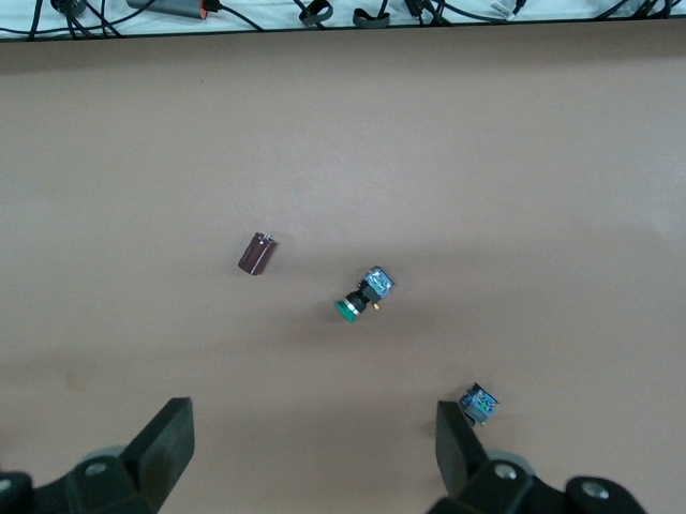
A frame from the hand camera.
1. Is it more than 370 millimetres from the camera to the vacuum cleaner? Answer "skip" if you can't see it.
skip
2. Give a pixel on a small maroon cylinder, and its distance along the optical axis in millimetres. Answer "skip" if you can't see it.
(x=257, y=254), 537 millimetres
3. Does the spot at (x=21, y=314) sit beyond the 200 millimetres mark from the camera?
Yes.
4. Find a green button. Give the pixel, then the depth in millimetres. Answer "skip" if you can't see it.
(x=361, y=298), 547 millimetres
